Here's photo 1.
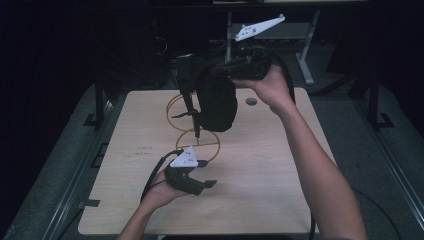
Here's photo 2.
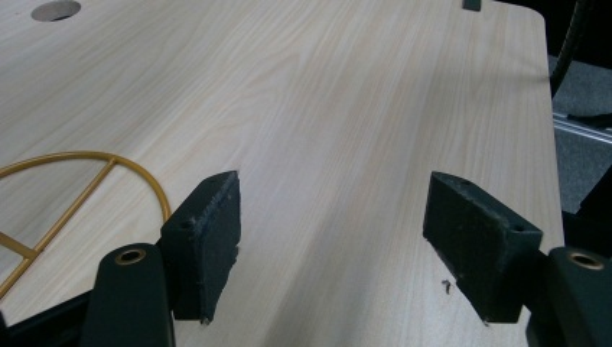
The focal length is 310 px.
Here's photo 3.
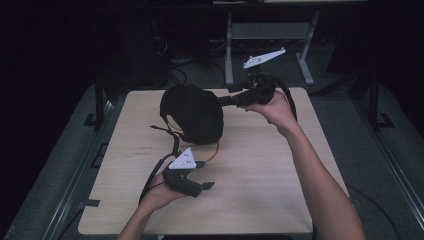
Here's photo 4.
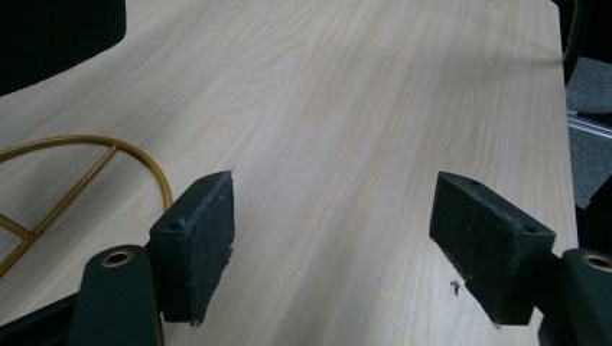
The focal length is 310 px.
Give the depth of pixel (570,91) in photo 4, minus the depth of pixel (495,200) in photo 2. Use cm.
118.4 cm
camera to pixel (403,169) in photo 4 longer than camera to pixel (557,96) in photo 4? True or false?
false
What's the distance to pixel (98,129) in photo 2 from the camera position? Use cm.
24.5 cm
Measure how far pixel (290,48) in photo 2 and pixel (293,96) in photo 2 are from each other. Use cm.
7.3 cm
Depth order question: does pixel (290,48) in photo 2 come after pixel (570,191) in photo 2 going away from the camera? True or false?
false
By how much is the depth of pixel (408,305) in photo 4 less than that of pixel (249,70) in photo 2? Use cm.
12.7 cm
